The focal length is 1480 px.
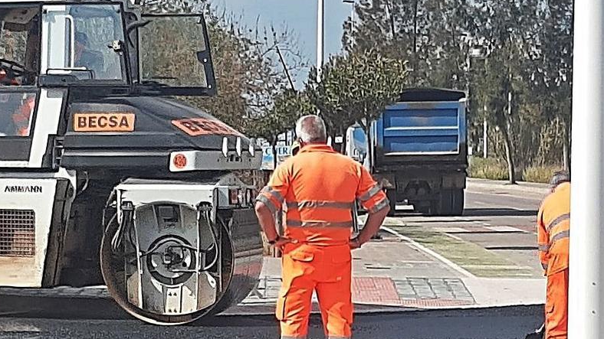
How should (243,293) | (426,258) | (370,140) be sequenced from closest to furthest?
1. (243,293)
2. (426,258)
3. (370,140)

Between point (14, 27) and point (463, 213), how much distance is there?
2327 centimetres

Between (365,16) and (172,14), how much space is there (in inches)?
1741

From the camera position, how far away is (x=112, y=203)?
11894 millimetres

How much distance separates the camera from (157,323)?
12.2 meters

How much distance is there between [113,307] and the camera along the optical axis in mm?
14363

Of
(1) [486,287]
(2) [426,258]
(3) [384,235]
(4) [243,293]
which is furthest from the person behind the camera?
(3) [384,235]

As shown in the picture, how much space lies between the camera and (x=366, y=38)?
56224mm

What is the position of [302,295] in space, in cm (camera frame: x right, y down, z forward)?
(0, 75, 878)

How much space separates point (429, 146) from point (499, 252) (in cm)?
1059

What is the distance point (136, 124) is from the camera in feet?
39.7

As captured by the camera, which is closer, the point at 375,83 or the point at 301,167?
the point at 301,167

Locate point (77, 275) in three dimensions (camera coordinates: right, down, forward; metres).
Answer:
(-1.90, 0.89, 12.42)

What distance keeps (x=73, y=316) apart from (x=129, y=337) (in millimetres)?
1594

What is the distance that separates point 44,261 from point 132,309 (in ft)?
2.96

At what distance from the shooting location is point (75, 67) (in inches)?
497

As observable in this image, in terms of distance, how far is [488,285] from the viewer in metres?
17.2

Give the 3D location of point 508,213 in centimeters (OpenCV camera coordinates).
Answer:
(500, 106, 3603)

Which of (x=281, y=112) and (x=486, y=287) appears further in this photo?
(x=281, y=112)

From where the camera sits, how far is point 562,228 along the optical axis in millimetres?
10004

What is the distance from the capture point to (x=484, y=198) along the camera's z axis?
4591 cm

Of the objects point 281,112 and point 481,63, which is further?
point 481,63

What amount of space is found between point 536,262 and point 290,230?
12.7 meters
